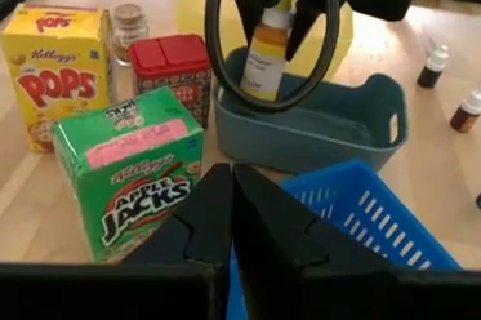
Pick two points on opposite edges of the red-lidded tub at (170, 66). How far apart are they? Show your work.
Real size ≈ 6.2 cm
Edge pixels: (136, 84), (210, 78)
Apparent size = √((210 − 136)² + (84 − 78)²) = 74 px
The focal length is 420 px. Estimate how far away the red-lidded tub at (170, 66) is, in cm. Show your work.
Distance = focal length × real size ÷ apparent size = 420 × 6.2 ÷ 74 = 35.2 cm
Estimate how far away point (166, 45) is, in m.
0.35
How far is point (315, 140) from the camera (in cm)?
32.4
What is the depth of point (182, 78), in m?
0.34
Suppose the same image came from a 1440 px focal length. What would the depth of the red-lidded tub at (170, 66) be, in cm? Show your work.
Distance = focal length × real size ÷ apparent size = 1440 × 6.2 ÷ 74 = 120.6 cm
